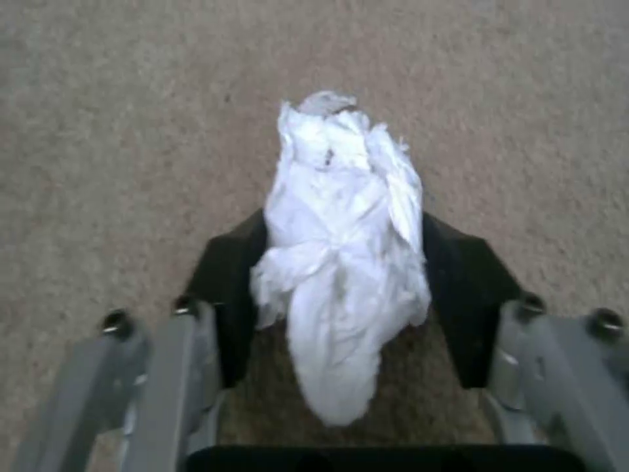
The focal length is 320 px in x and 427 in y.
1. How far is pixel x=55, y=286 from me, looking through this camera?
A) 19.3 cm
B) 11.9 cm
B) 11.9 cm
2. Which is at less depth: pixel x=211, y=352 or pixel x=80, y=242?
A) pixel x=211, y=352
B) pixel x=80, y=242
A) pixel x=211, y=352
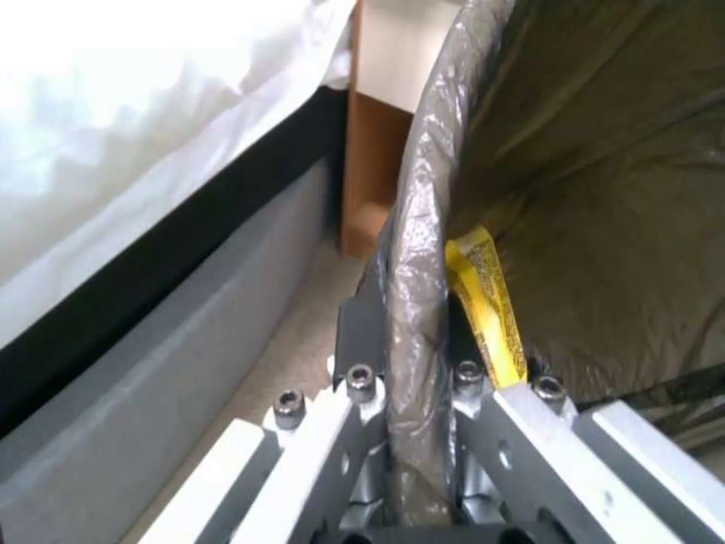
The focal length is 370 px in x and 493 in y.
3. How far is the yellow wrapper at x=488, y=302 from me, looking through this camera?
A) 21.4 cm
B) 13.4 cm
A) 21.4 cm
4. Which is at less depth: pixel x=150, y=24 or pixel x=249, y=190?
A) pixel x=150, y=24
B) pixel x=249, y=190
A) pixel x=150, y=24
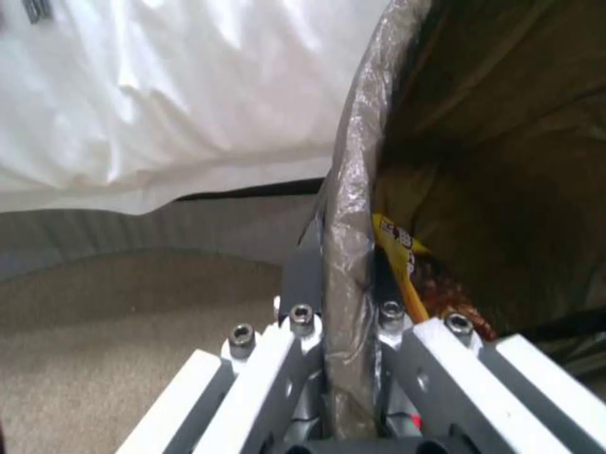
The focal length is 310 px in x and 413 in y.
5. How far is pixel x=229, y=28 from me, looking through this camera?
A) 49.2 cm
B) 29.2 cm
C) 82.9 cm
B) 29.2 cm
